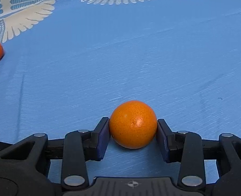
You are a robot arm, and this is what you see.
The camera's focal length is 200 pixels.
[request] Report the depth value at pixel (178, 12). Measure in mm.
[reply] 297mm
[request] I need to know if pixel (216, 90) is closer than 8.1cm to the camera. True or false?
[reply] False
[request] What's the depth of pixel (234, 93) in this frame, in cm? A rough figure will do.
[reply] 18cm
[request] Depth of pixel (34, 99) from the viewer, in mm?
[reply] 206mm
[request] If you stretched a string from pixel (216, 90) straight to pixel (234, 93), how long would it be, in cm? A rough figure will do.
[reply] 2cm
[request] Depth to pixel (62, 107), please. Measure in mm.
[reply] 195mm
